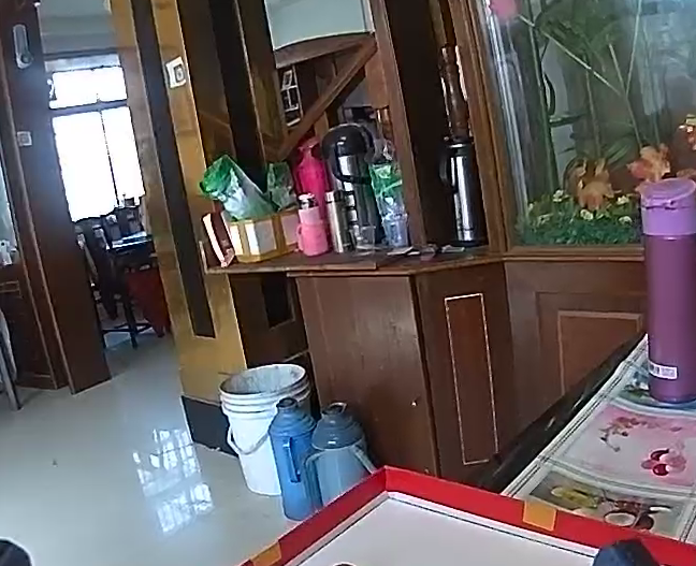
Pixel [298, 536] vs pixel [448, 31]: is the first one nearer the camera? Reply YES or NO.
YES
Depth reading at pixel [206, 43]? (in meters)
2.18 m from the camera.
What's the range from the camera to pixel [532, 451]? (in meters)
It's about 0.55 m away.
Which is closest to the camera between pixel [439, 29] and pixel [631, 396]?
Pixel [631, 396], by the look of it.
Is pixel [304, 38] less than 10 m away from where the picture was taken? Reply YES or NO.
YES
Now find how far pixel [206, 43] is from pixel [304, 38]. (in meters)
Close to 4.10 m.
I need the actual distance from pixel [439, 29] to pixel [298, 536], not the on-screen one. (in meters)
They're about 1.69 m apart.
